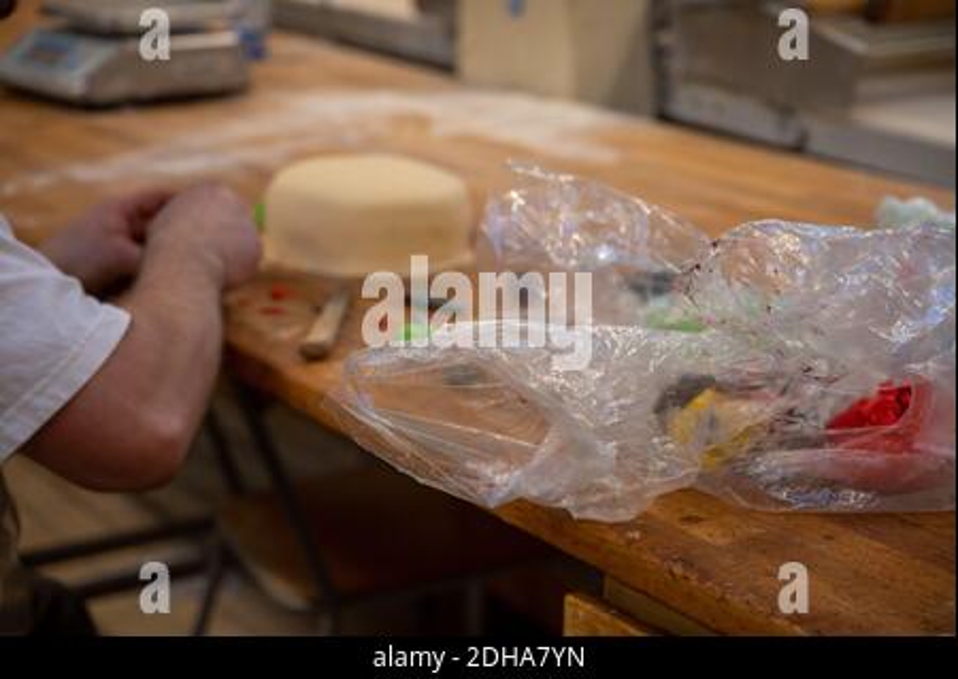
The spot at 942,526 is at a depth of 154 centimeters.
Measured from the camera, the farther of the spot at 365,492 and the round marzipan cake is the spot at 365,492.
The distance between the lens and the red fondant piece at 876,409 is 157 centimeters.
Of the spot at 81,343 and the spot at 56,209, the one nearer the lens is the spot at 81,343.
